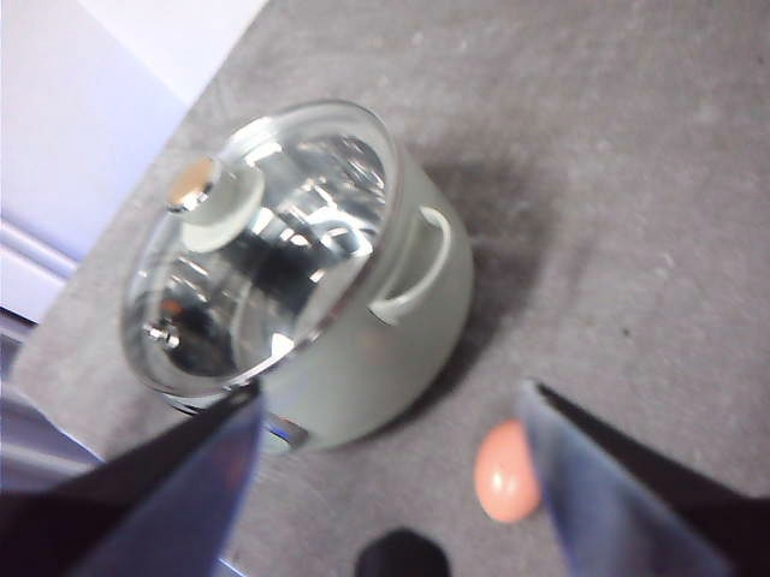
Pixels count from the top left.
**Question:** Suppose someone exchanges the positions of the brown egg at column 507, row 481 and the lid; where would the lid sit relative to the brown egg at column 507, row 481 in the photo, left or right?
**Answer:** right

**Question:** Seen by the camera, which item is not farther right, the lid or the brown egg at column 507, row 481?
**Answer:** the lid

